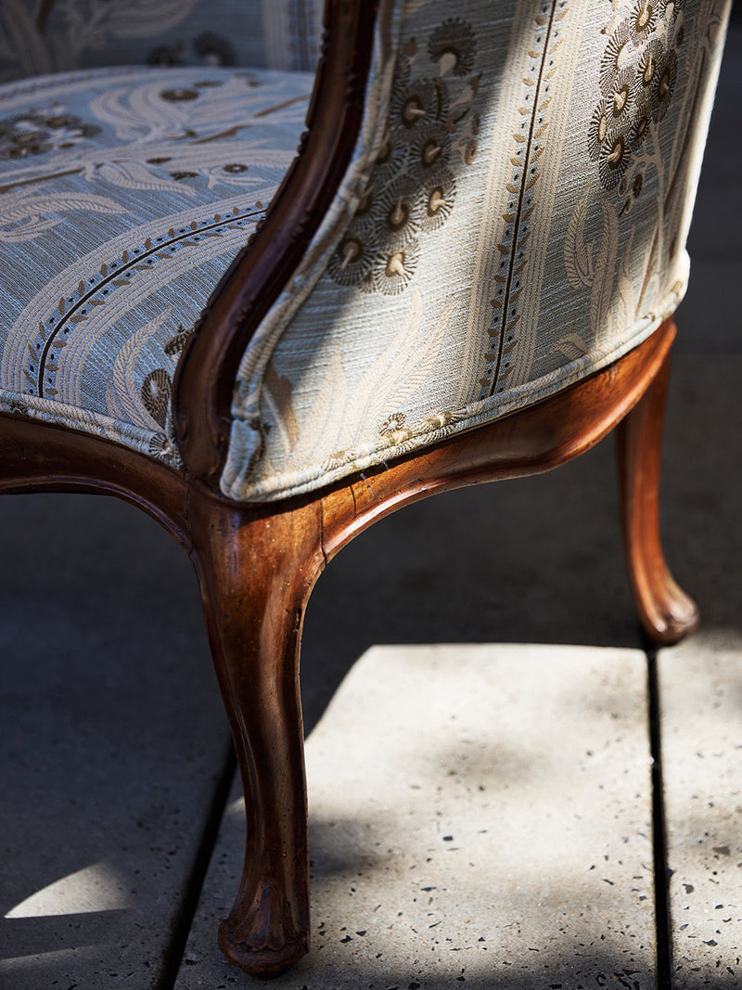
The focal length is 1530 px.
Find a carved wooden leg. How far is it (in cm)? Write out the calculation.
Position in the image: (261, 713)
Edge pixels: (252, 512), (276, 971)
Apparent size = sqrt((276 - 252)^2 + (971 - 512)^2) = 460 px
Real size: about 30.0 cm
Depth = focal length * real size / apparent size = 1530 * 30.0 / 460 = 99.8 cm
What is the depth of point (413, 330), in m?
0.957
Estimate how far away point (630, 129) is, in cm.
100.3
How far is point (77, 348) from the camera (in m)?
0.996
